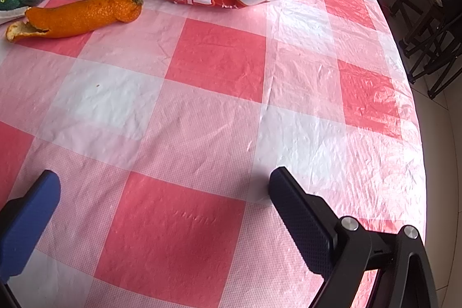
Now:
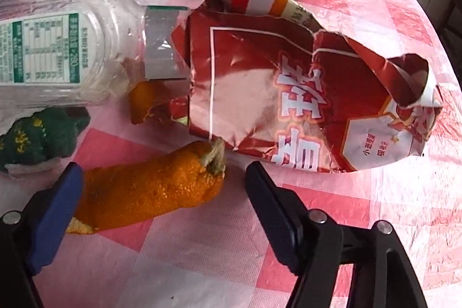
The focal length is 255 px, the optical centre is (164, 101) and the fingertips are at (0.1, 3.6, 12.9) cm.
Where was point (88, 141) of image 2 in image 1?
[50, 3]
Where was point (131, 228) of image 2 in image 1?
[74, 42]
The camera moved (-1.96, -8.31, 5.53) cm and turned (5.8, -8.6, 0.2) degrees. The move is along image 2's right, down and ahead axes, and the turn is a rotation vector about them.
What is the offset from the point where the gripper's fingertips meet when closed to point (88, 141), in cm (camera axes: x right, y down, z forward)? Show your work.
Match in image 1: (50, 3)
Lens distortion: too large to triangulate
Estimated depth: about 14.3 cm
Right of the camera = (x - centre x) * depth / focal length = (88 - 164) * 14.3 / 255 = -4.3 cm
Down from the camera = (y - centre y) * depth / focal length = (141 - 101) * 14.3 / 255 = 2.2 cm
From the fingertips = (right, down, depth) - fingertips = (-4.3, 2.2, 14.3) - (0.1, 3.6, 12.9) = (-4.4, -1.4, 1.4) cm
Between the fingers? no
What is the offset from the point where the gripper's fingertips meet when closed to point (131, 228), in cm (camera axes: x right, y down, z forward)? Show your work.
Match in image 1: (74, 42)
Lens distortion: too large to triangulate
Estimated depth: about 11.2 cm
Right of the camera: about -1.6 cm
Down from the camera: about 6.2 cm
From the fingertips = (right, down, depth) - fingertips = (-1.6, 6.2, 11.2) - (0.1, 3.6, 12.9) = (-1.7, 2.6, -1.7) cm
Between the fingers? no
